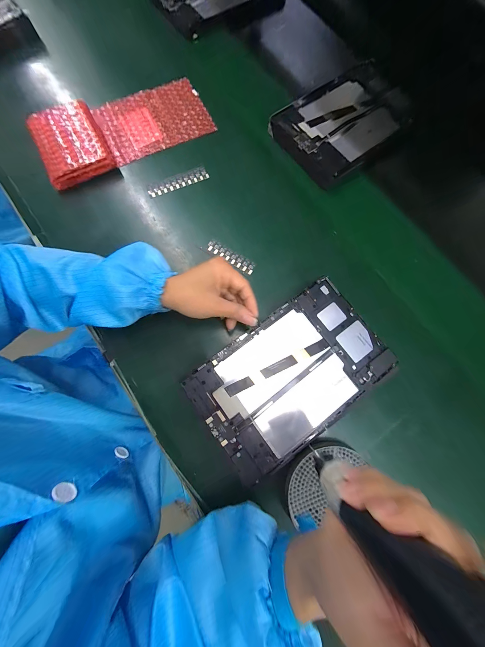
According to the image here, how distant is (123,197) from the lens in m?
0.358

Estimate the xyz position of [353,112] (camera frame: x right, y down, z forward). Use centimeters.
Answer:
(18.8, -35.9, 38.9)

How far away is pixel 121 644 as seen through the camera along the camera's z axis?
0.196m

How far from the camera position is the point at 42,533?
7.05 inches

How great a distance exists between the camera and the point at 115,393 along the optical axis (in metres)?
0.398

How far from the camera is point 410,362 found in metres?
0.319

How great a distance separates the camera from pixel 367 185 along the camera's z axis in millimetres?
381

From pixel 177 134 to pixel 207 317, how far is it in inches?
13.17

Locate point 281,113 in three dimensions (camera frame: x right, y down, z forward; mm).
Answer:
(65, -350, 381)

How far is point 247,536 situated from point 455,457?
0.259 metres

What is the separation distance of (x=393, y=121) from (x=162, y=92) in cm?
39.9

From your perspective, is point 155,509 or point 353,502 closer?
point 353,502

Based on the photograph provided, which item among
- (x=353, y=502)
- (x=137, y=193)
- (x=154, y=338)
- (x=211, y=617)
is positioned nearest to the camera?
(x=353, y=502)

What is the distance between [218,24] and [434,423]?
2.585 ft

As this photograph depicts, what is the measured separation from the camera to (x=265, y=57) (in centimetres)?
49.1

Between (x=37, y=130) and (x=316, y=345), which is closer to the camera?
(x=316, y=345)

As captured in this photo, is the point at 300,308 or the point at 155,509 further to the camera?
the point at 155,509

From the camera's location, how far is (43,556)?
17.6 cm

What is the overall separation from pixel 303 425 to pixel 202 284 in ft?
0.684

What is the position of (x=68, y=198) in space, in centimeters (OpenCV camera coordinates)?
(-27.5, -19.7, 36.1)

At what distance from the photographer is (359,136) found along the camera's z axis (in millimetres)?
386

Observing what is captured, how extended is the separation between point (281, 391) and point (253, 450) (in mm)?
77

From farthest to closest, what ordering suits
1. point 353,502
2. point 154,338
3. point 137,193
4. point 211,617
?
1. point 137,193
2. point 154,338
3. point 211,617
4. point 353,502
